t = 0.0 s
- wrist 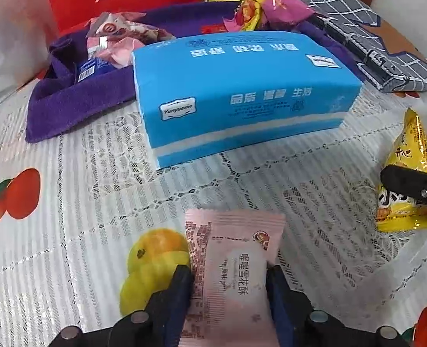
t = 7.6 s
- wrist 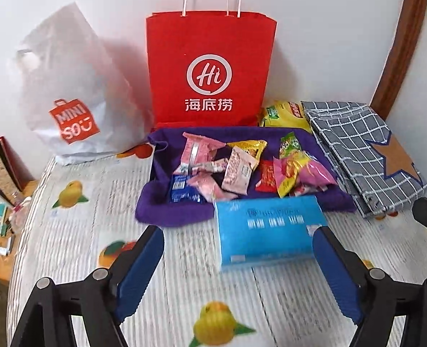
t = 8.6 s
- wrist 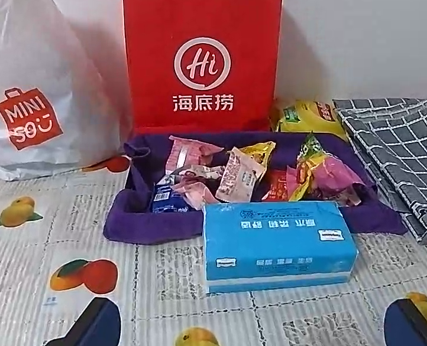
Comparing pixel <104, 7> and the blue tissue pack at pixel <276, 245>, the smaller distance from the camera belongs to the blue tissue pack at pixel <276, 245>.
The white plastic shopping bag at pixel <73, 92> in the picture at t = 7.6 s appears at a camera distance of 31 cm.
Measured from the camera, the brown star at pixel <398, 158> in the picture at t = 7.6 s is 42 cm away.
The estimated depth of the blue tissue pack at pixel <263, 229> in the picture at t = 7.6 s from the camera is 27 cm.
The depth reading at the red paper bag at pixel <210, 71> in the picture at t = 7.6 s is 38 cm.
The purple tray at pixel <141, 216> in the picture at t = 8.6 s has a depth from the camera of 42 cm.
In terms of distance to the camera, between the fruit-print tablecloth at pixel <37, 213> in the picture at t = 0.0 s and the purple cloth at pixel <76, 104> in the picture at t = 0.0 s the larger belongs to the purple cloth.
